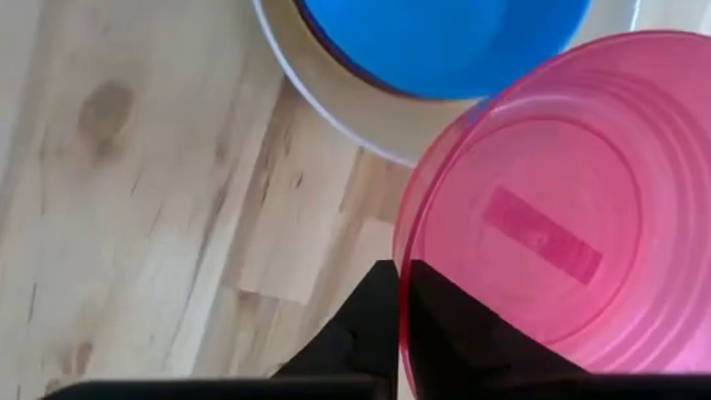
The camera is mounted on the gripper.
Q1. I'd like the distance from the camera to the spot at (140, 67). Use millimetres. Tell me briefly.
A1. In camera coordinates, the spot at (140, 67) has a depth of 196 millimetres.

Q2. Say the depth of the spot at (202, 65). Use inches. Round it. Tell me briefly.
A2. The spot at (202, 65) is at a depth of 8 inches.

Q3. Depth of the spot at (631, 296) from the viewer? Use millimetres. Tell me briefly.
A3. Seen from the camera, the spot at (631, 296) lies at a depth of 148 millimetres.

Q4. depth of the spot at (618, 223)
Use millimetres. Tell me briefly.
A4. The camera is separated from the spot at (618, 223) by 145 millimetres.

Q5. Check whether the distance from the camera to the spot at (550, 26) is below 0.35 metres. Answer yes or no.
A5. yes

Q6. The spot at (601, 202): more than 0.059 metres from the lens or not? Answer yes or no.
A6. yes

